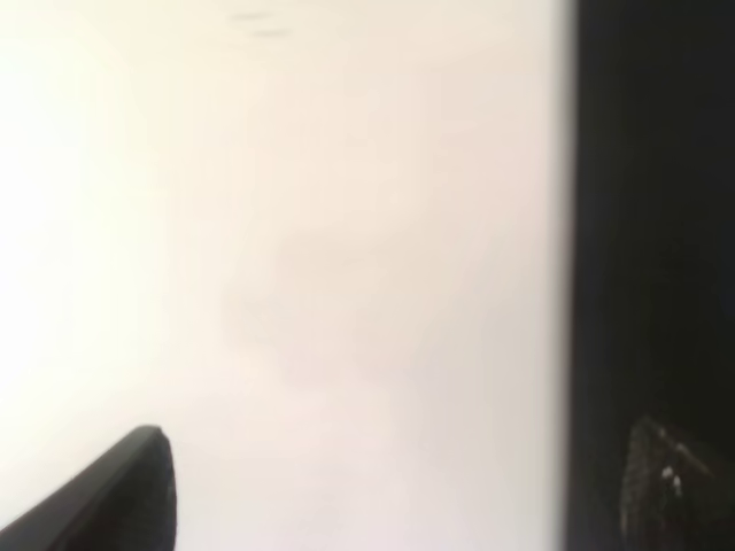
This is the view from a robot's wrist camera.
For this image, is the spot at (648, 488) less than 7.5 centimetres away from the camera?
no
Range to the spot at (621, 121), in cm? Tell me briefly.
I'd estimate 24.3 centimetres.
Check whether the distance from the camera to the spot at (525, 39) is below 10 centimetres.
no
Looking at this photo, what's the depth of the spot at (613, 339), in cm? Tell me briefly.
26.0 centimetres from the camera.
